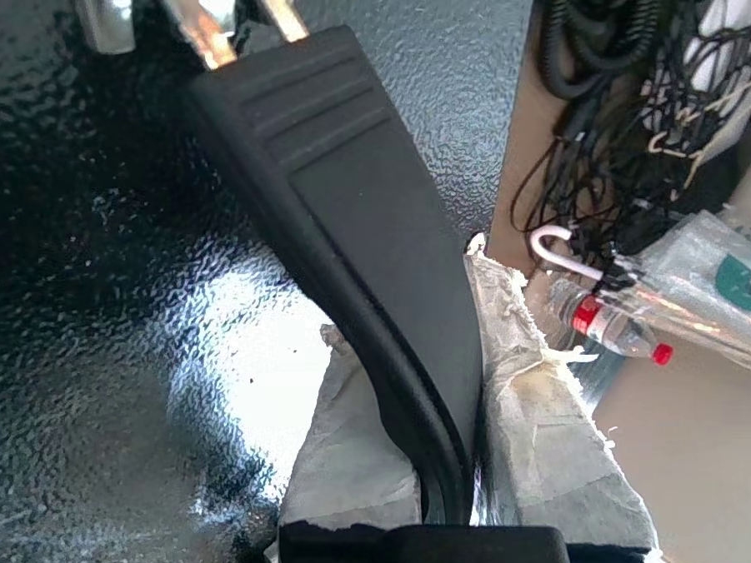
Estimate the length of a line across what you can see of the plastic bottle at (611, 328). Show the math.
Physical size ≈ 16.8 cm
Edges: (569, 303), (667, 362)
Apparent size = sqrt((667 - 569)^2 + (362 - 303)^2) = 114 px
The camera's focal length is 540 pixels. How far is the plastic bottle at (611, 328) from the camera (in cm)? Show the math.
Depth = focal length * physical size / apparent size = 540 * 16.8 / 114 = 79.6 cm
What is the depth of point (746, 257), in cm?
67.4
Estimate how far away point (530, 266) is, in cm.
82.6
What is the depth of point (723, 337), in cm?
70.3
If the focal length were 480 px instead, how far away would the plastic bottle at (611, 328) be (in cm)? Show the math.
Depth = focal length * physical size / apparent size = 480 * 16.8 / 114 = 70.7 cm
